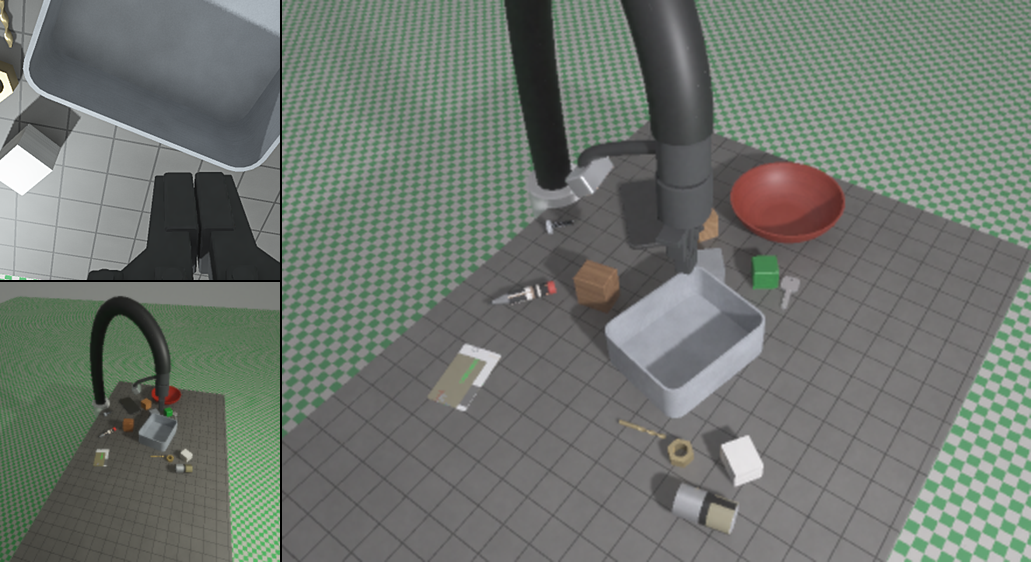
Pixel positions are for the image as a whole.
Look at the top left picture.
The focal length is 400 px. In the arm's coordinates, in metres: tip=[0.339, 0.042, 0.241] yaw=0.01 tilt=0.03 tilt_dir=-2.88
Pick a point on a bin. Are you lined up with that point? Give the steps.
Bin: pixel (192, 32)
Spot straight below the gripper: (180, 22)
Offset right in the image ≈ 0.008 m
Offset up in the image ≈ -0.006 m
Image right, in the arm's axes = (cos(yaw), sin(yaw)) = (cos(0.01), sin(0.01)) = (1.000, 0.010)
Image up, in the arm's axes = (-sin(yaw), cos(yaw)) = (-0.010, 1.000)
Move = offset right × image right + offset up × image up = 0.008 × (1.000, 0.010) + (-0.006) × (-0.010, 1.000) = (0.008, -0.006) m
New position = tip + move = (0.339, 0.042) + (0.008, -0.006) = (0.347, 0.036) m
Length of the move = √(0.008² + (-0.006)²) = 0.010 m
Lined up (within 0.02 m)? 0.010 < 0.02, so yes
